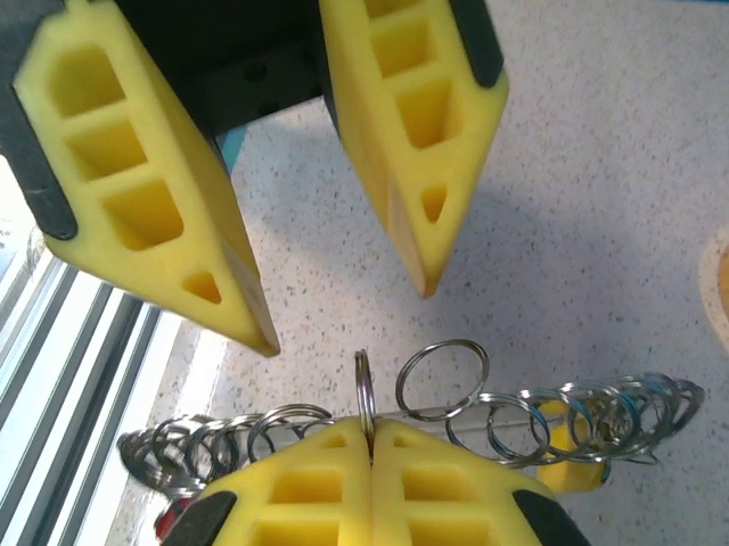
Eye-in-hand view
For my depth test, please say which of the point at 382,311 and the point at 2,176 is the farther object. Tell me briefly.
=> I'd go with the point at 2,176.
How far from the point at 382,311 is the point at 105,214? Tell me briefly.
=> They're about 241 millimeters apart.
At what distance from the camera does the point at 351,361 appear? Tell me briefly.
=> The camera is 288 millimeters from the point at 351,361.
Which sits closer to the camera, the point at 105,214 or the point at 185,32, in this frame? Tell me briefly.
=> That would be the point at 105,214.
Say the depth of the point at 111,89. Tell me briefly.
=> It's roughly 77 millimeters from the lens.
